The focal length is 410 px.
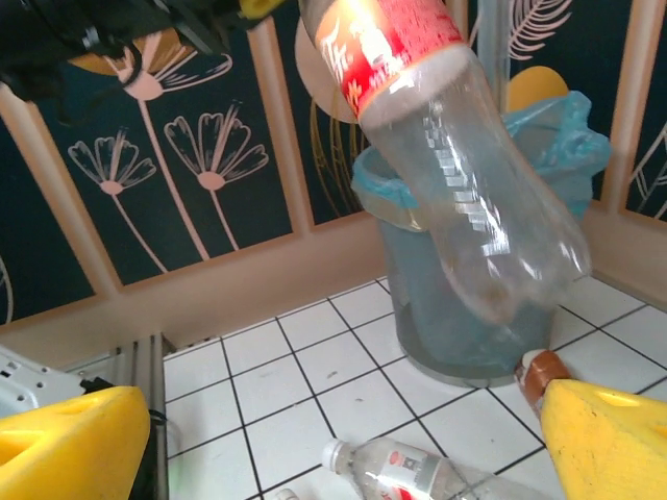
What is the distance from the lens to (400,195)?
0.400 m

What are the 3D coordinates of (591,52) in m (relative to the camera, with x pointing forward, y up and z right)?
(0.608, 0.301, 0.386)

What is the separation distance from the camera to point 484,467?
1.427 feet

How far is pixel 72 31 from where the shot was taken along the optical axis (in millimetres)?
222

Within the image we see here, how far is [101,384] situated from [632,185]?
0.757m

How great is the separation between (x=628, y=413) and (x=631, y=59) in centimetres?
67.5

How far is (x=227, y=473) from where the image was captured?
18.87 inches

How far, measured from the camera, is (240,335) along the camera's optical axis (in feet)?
2.312

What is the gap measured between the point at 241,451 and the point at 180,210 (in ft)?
1.266

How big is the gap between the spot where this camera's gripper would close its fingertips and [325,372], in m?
0.520

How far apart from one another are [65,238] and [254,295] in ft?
1.068

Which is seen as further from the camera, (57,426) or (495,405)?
(495,405)

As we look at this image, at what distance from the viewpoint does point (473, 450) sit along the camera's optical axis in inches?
17.85

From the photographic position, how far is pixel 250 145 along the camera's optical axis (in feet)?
2.230

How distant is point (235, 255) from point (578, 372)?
56.0cm

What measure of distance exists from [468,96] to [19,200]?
2.155ft

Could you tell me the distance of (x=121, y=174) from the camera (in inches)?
24.58

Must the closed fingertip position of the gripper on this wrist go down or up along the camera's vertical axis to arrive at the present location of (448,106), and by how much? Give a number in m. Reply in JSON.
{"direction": "up", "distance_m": 0.098}

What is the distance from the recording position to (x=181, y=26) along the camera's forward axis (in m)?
0.224

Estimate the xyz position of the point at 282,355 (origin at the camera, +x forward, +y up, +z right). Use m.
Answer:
(0.641, -0.158, -0.078)

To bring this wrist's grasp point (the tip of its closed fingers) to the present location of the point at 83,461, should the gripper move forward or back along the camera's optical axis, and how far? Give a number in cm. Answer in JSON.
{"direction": "back", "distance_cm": 2.1}

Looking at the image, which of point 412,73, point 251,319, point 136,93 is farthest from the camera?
point 251,319

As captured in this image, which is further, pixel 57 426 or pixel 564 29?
pixel 564 29

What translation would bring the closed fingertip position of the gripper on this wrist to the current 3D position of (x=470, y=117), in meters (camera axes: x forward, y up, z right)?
(0.087, 0.095, 0.058)

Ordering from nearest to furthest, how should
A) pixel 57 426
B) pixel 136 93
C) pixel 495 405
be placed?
pixel 57 426
pixel 495 405
pixel 136 93

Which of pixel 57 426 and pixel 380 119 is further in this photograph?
pixel 380 119

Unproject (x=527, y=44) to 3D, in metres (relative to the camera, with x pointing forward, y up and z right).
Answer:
(0.703, 0.363, 0.336)
